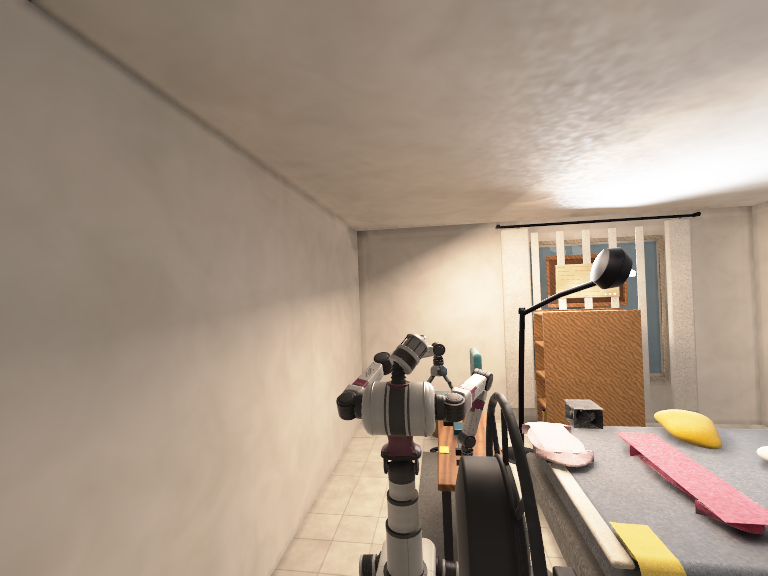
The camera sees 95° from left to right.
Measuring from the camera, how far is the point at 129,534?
4.207 feet

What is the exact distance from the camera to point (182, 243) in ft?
5.267

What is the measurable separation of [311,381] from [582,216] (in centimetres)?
401.2

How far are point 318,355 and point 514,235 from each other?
2.852m

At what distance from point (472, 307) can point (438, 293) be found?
0.503 m

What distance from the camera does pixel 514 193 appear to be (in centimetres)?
336.1

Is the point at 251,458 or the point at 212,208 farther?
the point at 251,458

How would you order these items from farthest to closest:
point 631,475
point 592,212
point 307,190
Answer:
1. point 592,212
2. point 307,190
3. point 631,475

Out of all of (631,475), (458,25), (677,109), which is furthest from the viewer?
(631,475)

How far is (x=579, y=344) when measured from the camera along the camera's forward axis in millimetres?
3768

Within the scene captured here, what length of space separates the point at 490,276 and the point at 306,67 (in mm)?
3943

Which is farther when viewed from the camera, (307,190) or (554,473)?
(307,190)

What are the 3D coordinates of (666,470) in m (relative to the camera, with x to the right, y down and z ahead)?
(1.766, 1.141, 2.201)

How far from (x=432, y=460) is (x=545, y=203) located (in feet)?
9.856

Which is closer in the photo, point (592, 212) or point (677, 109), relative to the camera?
point (677, 109)

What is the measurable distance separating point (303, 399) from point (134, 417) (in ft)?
5.530

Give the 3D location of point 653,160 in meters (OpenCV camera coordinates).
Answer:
(1.977, -0.936, 2.583)

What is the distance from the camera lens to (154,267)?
1442 millimetres

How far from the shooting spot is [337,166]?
246.4 cm

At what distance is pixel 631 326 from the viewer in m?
3.690

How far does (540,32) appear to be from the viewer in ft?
4.037

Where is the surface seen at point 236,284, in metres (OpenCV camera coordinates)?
(-0.847, -0.020, 2.021)

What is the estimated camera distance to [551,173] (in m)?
2.797
